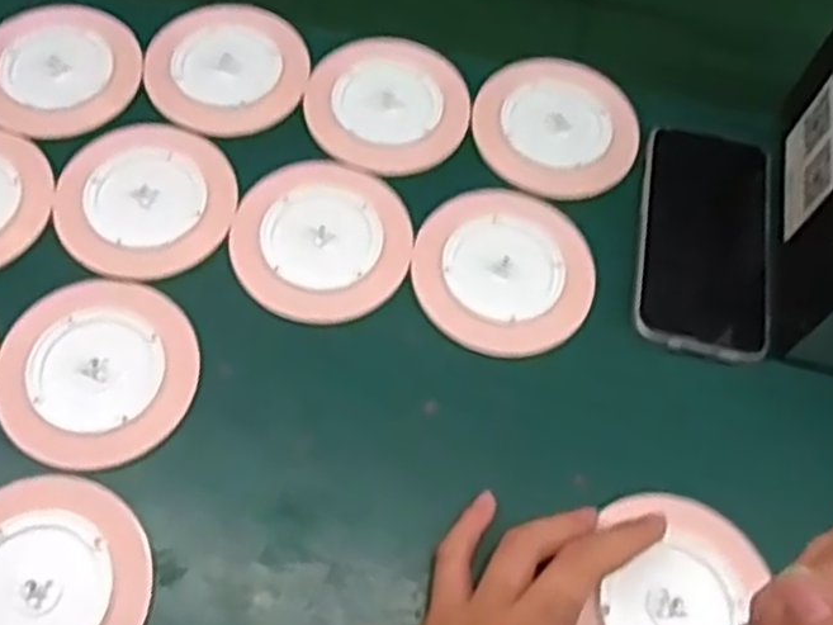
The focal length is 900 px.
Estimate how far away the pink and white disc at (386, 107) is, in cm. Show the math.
Endpoints: (302, 106), (470, 106)
Physical size: about 10.5 cm
Apparent size = 470 - 302 = 168 px
Distance from the camera = focal length * physical size / apparent size = 900 * 10.5 / 168 = 56.2 cm
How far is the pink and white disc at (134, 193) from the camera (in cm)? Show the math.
Endpoints: (53, 202), (238, 202)
Physical size: about 10.6 cm
Apparent size = 238 - 53 = 185 px
Distance from the camera = focal length * physical size / apparent size = 900 * 10.6 / 185 = 51.6 cm
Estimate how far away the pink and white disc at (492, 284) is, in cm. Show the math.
Endpoints: (410, 273), (596, 273)
Physical size: about 10.4 cm
Apparent size = 596 - 410 = 186 px
Distance from the camera = focal length * physical size / apparent size = 900 * 10.4 / 186 = 50.3 cm
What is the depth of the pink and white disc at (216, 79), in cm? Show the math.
Endpoints: (143, 70), (310, 70)
Physical size: about 10.5 cm
Apparent size = 310 - 143 = 167 px
Distance from the camera = focal length * physical size / apparent size = 900 * 10.5 / 167 = 56.6 cm
